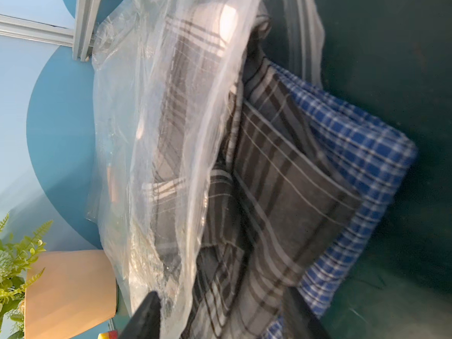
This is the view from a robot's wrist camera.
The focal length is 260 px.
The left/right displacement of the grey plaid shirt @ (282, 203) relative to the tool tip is 2.9 centimetres right.
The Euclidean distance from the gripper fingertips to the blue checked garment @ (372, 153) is 7.9 centimetres.
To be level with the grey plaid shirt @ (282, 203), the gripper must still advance 2.7 centimetres.
